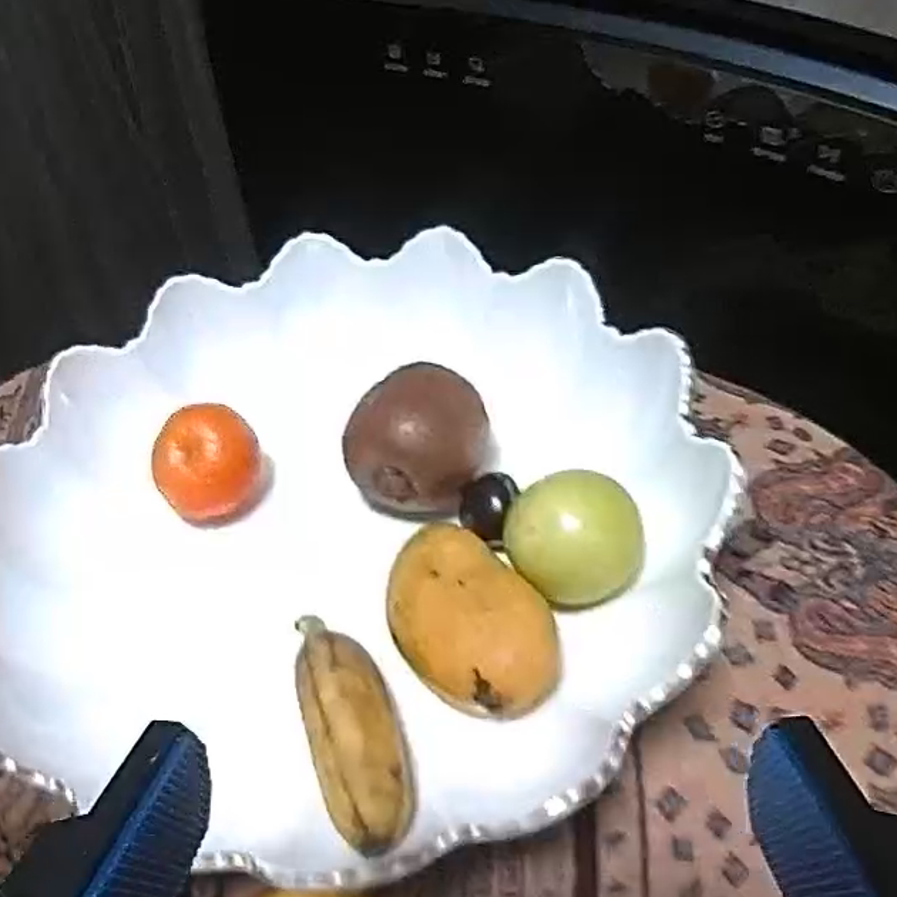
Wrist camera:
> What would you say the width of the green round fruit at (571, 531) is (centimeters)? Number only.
4.6
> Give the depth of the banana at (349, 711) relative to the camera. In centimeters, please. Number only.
26.9
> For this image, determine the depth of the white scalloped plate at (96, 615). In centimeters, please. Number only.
32.5
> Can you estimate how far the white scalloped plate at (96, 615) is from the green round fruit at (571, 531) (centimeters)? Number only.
18.9
